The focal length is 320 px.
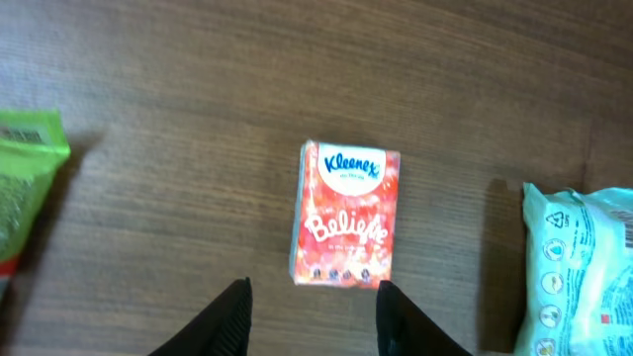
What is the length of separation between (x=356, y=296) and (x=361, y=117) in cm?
10.9

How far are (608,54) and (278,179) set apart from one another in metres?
0.26

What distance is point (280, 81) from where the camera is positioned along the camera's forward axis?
0.19m

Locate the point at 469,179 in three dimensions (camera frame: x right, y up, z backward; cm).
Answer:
(10.2, -0.2, -21.0)

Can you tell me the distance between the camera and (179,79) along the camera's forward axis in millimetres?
180

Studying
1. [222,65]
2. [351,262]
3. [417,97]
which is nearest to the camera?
[351,262]

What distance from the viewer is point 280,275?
185 millimetres

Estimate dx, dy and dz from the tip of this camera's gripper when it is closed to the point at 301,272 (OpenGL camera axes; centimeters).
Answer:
(-0.6, -1.2, -6.1)

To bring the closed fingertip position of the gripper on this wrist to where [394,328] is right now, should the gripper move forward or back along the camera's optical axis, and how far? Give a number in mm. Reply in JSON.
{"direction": "back", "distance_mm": 21}

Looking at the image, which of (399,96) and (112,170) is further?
(399,96)

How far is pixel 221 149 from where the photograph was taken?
182 millimetres

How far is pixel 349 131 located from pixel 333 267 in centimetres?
8.3

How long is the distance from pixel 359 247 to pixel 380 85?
103 mm

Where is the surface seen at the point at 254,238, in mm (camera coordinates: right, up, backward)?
(-34, -35, -183)

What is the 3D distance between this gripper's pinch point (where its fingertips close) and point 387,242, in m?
0.08

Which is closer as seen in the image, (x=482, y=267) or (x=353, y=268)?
(x=353, y=268)

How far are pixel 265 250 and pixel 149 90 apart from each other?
110 mm

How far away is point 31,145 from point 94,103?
0.117ft

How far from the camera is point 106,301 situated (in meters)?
0.17

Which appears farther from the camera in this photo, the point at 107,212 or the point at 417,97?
the point at 417,97

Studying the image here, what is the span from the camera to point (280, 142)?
188 millimetres

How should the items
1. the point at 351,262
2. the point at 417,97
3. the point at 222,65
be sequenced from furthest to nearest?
1. the point at 417,97
2. the point at 222,65
3. the point at 351,262

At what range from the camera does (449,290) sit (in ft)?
0.67

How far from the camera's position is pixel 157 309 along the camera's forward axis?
0.565 feet

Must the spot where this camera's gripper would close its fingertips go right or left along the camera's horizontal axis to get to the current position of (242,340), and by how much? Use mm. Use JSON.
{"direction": "left", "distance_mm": 19}

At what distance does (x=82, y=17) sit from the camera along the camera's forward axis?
0.17 m

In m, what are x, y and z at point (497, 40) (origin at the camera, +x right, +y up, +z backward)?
(0.127, 0.095, -0.219)
